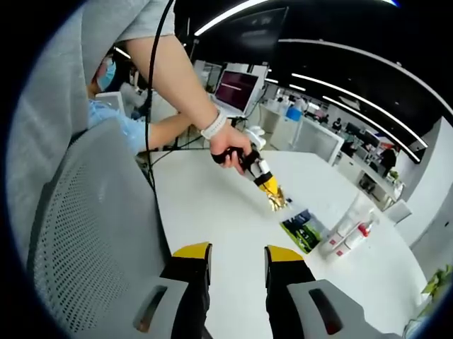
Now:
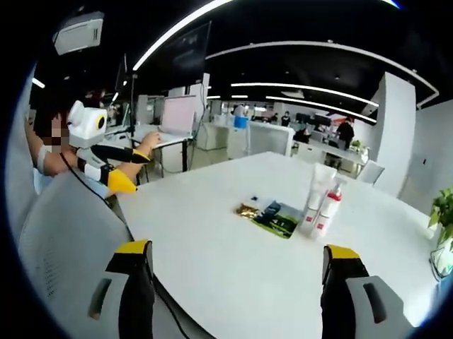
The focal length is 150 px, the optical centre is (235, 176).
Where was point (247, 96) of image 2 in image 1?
[304, 89]
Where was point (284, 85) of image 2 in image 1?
[344, 90]
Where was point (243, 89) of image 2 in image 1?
[303, 82]
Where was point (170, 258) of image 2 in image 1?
[190, 237]
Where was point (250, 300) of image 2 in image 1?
[251, 303]
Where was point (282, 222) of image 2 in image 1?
[307, 235]
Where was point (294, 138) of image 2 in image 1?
[341, 148]
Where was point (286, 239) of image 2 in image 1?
[305, 253]
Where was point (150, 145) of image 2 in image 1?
[200, 113]
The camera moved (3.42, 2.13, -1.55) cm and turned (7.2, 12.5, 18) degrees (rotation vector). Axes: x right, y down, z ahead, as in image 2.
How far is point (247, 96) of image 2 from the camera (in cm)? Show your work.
In image 1: (304, 89)
Lens distortion: too large to triangulate
Depth ≈ 510.7 cm
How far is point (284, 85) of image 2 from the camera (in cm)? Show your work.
In image 1: (344, 90)
Lens distortion: too large to triangulate
Depth ≈ 422.4 cm
